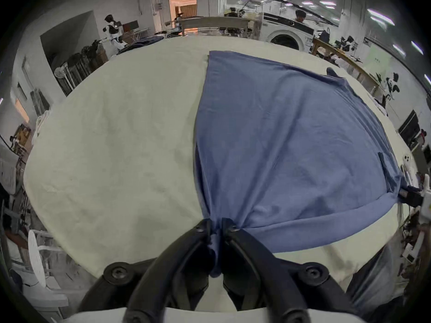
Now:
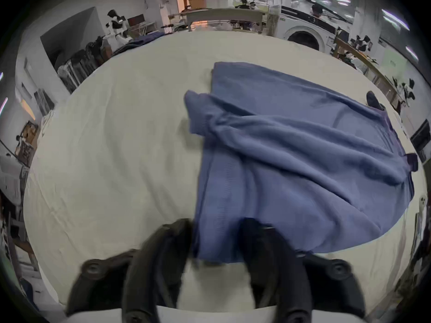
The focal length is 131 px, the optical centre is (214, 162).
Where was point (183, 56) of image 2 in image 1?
[189, 48]
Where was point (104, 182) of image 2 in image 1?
[139, 99]
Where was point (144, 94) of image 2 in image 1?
[166, 64]
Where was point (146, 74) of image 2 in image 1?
[163, 56]
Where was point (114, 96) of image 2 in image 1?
[138, 67]
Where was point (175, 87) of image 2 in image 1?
[189, 60]
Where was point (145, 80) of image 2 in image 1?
[164, 59]
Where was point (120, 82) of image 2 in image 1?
[141, 61]
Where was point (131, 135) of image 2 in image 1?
[162, 79]
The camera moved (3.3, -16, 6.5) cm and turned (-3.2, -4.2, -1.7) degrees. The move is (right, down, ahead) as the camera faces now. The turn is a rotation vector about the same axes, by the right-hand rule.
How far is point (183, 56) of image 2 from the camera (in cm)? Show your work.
Match in image 1: (189, 48)
Lens distortion: too large to triangulate
Depth ≈ 28.8 cm
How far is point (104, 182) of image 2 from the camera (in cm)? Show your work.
Match in image 1: (139, 99)
Lens distortion: too large to triangulate
Depth ≈ 13.9 cm
